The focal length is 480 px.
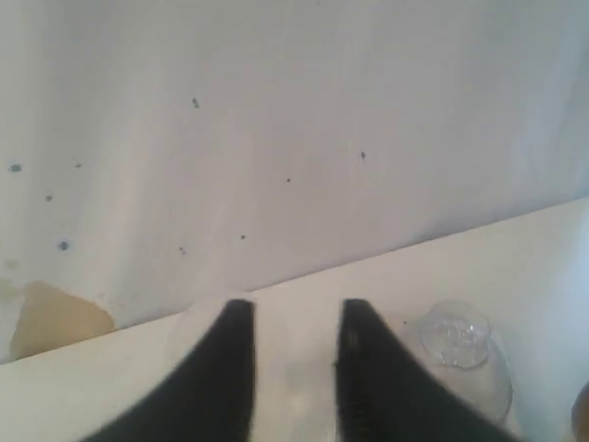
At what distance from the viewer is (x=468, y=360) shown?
537 millimetres

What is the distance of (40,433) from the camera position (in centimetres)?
49.4

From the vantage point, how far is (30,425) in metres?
0.501

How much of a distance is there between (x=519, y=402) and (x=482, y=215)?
12.02 inches

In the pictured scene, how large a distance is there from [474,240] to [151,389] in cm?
46.5

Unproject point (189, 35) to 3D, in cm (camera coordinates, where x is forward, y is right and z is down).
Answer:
(41.6, -9.1, -16.1)

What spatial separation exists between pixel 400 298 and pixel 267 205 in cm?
20.6

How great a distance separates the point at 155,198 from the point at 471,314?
38.8cm

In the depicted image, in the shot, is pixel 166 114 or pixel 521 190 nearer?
pixel 166 114

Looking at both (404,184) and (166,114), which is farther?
(404,184)

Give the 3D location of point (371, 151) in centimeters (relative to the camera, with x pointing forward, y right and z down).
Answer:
(57.7, 9.1, -8.3)

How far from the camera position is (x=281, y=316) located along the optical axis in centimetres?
59.9

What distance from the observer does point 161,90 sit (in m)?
0.437

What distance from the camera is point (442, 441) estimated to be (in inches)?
2.53

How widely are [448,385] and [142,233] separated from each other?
1.172 feet

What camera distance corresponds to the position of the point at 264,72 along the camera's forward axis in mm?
463

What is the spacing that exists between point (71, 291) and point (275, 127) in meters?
0.286

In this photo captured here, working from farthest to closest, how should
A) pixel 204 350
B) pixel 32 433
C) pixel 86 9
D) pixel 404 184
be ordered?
pixel 404 184 > pixel 32 433 > pixel 86 9 > pixel 204 350

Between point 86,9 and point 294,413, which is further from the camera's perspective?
point 294,413

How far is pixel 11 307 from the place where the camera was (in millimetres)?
523

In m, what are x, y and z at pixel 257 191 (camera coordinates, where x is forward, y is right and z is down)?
(0.549, -0.042, -0.034)

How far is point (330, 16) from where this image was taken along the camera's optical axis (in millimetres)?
454

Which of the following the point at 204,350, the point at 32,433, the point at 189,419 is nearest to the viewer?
the point at 189,419
